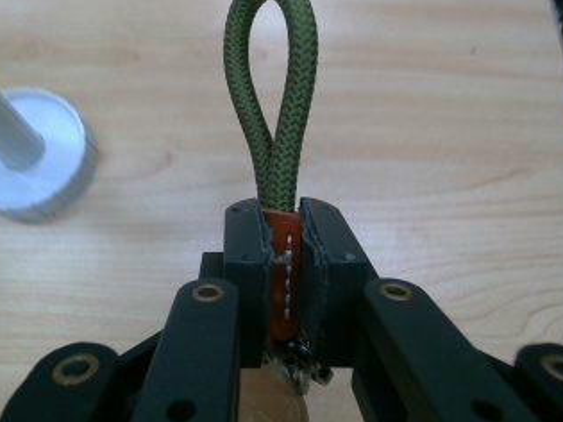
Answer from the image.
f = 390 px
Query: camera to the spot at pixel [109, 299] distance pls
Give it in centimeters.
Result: 16.1 cm
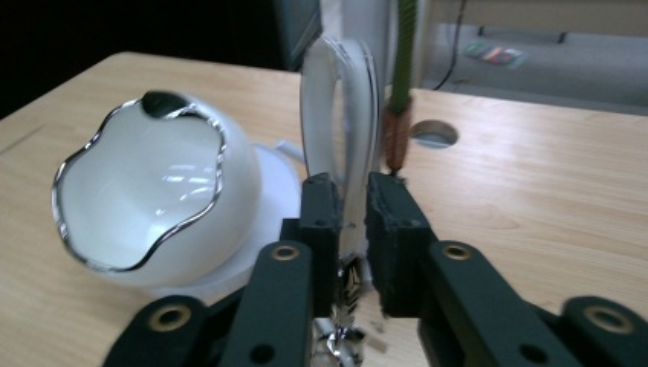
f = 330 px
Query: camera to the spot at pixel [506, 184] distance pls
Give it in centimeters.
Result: 29.8 cm
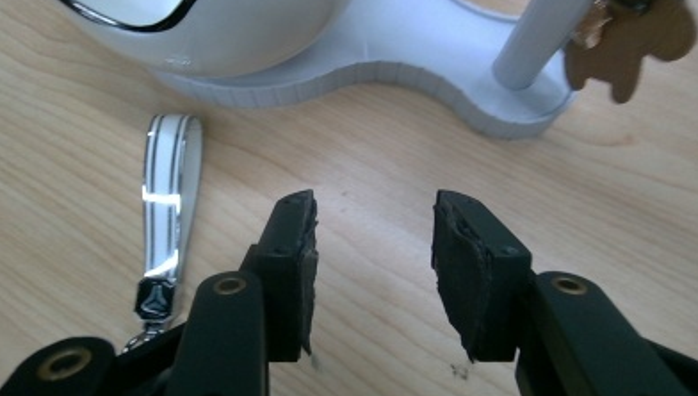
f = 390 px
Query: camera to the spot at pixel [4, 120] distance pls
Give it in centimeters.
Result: 19.0 cm
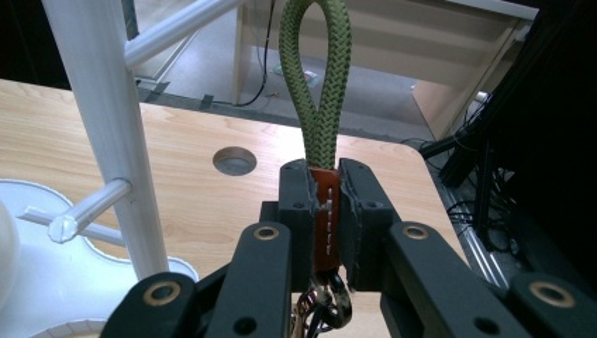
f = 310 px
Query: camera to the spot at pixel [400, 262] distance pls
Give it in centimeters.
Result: 6.6 cm
